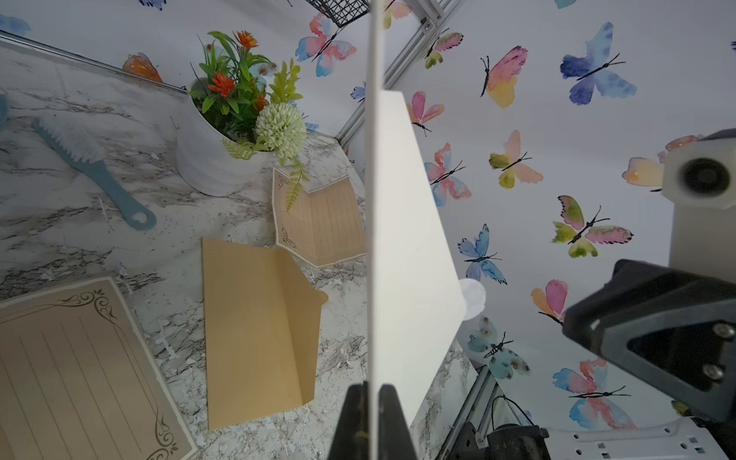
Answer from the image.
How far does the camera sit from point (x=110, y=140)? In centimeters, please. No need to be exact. About 38 centimeters from the camera.
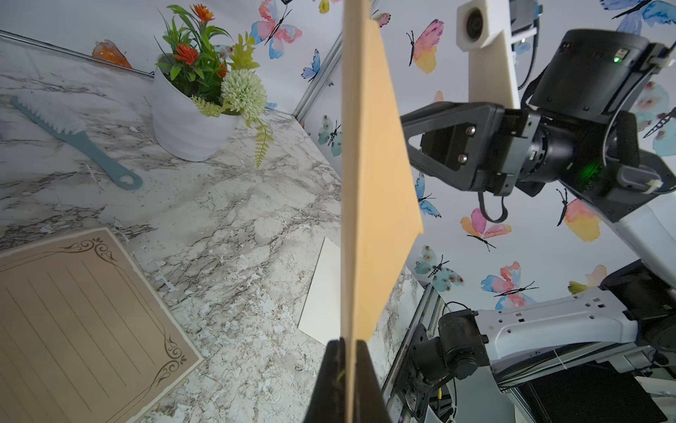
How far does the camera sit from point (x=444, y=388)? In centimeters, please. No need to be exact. About 50 centimeters from the camera.
